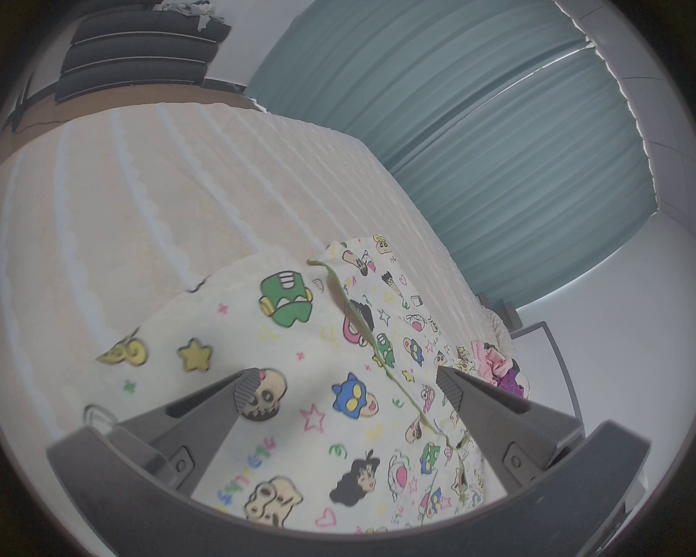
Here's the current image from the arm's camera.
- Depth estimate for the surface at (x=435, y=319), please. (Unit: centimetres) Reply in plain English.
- Looking through the camera, the surface at (x=435, y=319) is about 43.2 cm away.
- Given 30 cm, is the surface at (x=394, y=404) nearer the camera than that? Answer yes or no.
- yes
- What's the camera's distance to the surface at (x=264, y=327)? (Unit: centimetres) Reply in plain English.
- The photo places the surface at (x=264, y=327) at a depth of 14.2 cm.
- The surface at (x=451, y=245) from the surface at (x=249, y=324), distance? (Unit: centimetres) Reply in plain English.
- The 3D distance between the surface at (x=451, y=245) and the surface at (x=249, y=324) comes to 164.1 cm.
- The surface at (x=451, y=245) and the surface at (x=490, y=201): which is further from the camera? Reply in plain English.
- In this photo, of the surface at (x=451, y=245) and the surface at (x=490, y=201), the more distant one is the surface at (x=451, y=245).
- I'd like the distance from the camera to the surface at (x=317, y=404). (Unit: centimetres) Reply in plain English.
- The range from the camera to the surface at (x=317, y=404) is 14.2 cm.
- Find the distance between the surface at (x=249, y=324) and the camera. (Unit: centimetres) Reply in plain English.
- The range from the camera to the surface at (x=249, y=324) is 13.4 cm.
